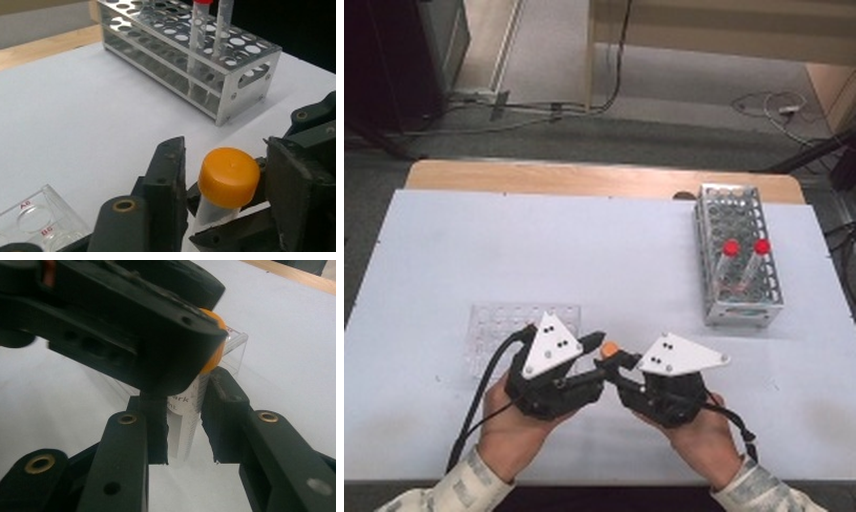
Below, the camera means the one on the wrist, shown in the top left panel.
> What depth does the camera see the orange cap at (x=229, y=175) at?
10 centimetres
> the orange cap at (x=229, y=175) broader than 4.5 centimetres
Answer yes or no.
no
